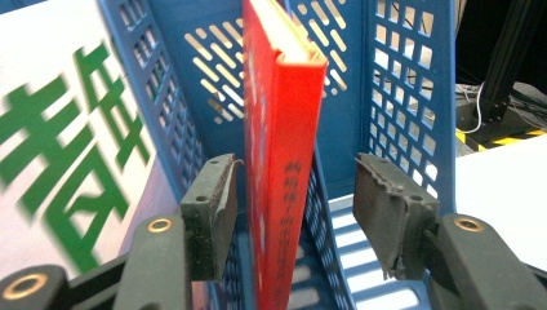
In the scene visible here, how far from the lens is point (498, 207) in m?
0.30

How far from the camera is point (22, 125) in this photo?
74 millimetres

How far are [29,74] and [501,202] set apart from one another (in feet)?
1.30

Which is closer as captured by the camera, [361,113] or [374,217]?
[374,217]

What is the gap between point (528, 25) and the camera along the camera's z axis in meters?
1.06

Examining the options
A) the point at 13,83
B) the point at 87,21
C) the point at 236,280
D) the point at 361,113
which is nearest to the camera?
the point at 13,83

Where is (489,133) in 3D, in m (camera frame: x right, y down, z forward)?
(0.984, -0.099, 1.262)

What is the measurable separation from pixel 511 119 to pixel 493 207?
4.402 feet

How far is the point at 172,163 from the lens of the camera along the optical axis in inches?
6.28

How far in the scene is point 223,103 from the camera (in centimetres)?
25.7

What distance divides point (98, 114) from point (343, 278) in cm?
16.4

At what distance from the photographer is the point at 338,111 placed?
0.28 m

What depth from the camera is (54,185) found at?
0.08 m

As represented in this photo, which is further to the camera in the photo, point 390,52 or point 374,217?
point 390,52

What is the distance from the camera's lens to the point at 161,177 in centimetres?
14.8

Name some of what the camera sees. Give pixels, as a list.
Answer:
- red book [284, 149]

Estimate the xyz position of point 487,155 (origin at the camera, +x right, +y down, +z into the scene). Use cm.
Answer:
(27.9, 0.0, 36.2)

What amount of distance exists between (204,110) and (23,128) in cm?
18.6
